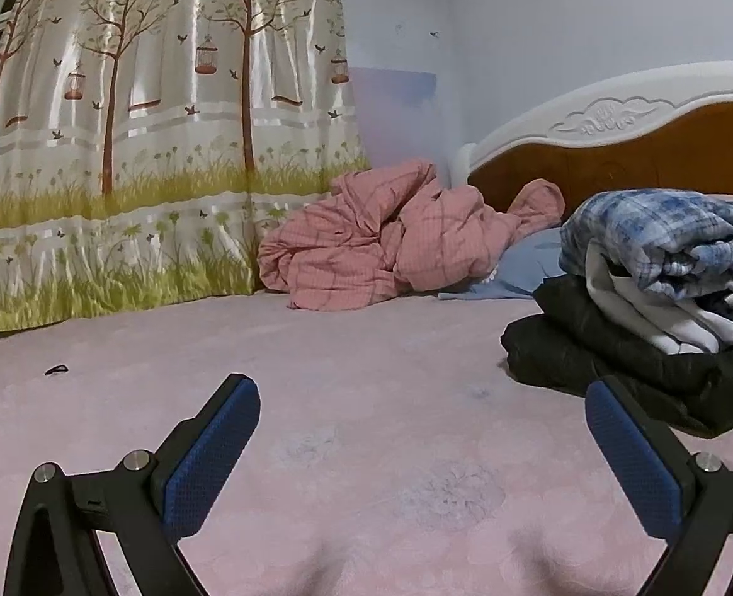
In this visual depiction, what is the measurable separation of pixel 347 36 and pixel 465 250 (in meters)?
1.080

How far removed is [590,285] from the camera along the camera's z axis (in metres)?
0.331

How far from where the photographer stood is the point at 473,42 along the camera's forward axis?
4.321 feet

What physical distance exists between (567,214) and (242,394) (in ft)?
3.786

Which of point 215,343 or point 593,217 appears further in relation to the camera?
point 215,343

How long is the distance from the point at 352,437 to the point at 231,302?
0.821 meters

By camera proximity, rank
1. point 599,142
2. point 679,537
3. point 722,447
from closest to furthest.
point 679,537 → point 722,447 → point 599,142

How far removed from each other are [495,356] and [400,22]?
154.4cm

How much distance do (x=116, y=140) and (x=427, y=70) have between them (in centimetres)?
126.3

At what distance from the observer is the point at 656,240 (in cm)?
22.7

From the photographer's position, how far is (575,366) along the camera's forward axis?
0.335 m

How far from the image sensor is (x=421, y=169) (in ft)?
3.374

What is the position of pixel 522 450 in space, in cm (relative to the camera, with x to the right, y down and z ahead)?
(12.0, 12.5, 27.5)

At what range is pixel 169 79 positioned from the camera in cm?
98.6

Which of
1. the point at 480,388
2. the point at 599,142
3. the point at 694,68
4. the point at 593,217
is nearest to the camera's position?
the point at 593,217

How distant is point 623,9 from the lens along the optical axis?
699mm

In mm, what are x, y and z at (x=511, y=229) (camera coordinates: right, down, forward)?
(363, -170, 913)

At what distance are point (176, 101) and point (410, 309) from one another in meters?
0.963

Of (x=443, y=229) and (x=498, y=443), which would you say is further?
(x=443, y=229)

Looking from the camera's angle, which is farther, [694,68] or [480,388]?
[694,68]

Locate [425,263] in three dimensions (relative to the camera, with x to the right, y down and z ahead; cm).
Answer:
(13.3, -7.7, 86.8)

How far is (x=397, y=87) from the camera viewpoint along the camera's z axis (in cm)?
139.5

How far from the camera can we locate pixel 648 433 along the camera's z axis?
6.8 centimetres
